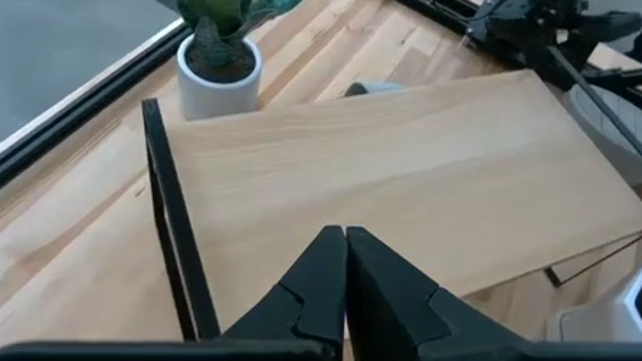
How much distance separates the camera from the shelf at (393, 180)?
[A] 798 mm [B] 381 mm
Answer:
B
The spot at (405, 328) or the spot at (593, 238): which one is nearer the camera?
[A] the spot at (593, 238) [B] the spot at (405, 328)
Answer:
B
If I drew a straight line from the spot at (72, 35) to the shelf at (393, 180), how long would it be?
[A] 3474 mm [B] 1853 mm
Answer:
B
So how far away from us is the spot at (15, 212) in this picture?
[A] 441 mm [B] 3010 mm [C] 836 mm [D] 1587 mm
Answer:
A
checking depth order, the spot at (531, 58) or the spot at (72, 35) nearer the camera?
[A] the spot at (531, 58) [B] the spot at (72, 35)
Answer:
A
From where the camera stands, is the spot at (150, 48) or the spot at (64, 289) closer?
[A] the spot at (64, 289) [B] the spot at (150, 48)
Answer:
A
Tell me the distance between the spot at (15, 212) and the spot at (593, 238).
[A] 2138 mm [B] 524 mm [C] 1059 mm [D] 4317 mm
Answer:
B
